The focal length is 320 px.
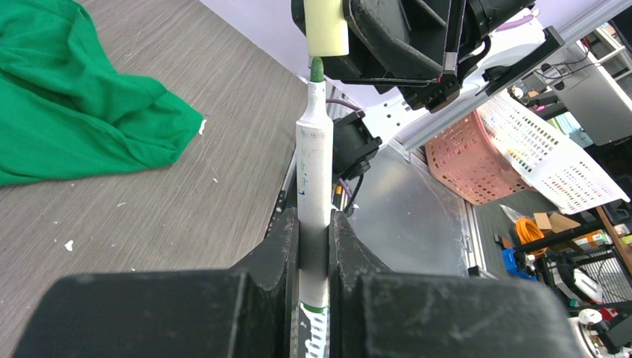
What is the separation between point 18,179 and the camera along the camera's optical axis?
0.304 metres

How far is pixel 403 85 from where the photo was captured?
17.3 centimetres

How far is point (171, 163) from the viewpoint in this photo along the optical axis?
0.411 meters

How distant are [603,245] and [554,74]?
3029 millimetres

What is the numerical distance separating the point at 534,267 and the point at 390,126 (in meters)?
3.311

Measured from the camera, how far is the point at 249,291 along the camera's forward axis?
0.134ft

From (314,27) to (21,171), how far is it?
35.3cm

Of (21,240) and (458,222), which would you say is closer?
(21,240)

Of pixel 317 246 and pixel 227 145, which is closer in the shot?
pixel 317 246

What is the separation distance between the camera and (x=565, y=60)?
81.7cm

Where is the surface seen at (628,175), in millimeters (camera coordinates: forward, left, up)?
(3112, -3053, 53)

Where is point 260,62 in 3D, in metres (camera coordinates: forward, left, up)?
(0.655, 0.113, 0.242)

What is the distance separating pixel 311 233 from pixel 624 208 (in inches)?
147.35

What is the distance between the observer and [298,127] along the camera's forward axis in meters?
0.104

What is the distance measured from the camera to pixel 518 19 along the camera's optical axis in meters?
0.375

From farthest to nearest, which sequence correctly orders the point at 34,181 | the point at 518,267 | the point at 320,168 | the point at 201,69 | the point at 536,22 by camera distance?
the point at 518,267 > the point at 201,69 > the point at 536,22 > the point at 34,181 > the point at 320,168

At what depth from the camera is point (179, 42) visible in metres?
0.538

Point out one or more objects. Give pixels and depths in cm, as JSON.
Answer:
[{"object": "pale yellow-green pen cap", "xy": [326, 28], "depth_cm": 9.4}, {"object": "white pen", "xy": [314, 156], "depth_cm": 10.8}]
